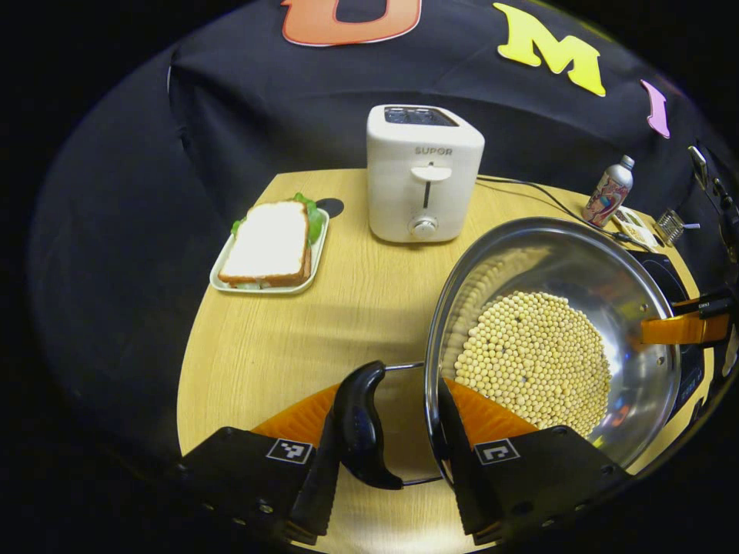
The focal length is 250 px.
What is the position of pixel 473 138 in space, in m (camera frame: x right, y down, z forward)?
(0.092, -0.150, 0.183)

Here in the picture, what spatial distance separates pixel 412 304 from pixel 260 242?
0.590 feet

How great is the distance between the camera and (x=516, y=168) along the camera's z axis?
0.454 metres

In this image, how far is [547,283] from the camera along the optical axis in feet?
0.603

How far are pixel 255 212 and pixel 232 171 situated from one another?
0.986 ft

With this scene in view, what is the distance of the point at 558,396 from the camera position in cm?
12.9

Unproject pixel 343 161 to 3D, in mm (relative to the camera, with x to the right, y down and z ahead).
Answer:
(-61, -275, 469)

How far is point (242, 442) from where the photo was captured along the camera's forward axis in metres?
0.060

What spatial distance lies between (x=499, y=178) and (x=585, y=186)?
0.341 meters

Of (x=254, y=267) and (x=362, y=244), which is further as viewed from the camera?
(x=362, y=244)

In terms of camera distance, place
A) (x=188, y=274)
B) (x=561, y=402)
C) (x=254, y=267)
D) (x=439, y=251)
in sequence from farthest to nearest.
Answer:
1. (x=188, y=274)
2. (x=439, y=251)
3. (x=254, y=267)
4. (x=561, y=402)

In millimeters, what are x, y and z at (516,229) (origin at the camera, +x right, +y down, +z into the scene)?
(106, -40, 153)

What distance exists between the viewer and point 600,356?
5.63 inches

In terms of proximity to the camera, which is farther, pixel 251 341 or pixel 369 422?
pixel 251 341

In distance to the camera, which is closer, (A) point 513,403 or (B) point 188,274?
(A) point 513,403

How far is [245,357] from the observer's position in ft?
0.692

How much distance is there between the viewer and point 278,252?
0.245 metres

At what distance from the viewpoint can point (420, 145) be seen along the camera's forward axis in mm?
185

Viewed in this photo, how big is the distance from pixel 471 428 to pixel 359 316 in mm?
171

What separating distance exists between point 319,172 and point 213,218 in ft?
0.913

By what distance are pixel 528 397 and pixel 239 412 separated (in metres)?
0.249

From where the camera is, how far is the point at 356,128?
410 mm

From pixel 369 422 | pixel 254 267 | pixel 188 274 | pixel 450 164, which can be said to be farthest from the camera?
pixel 188 274
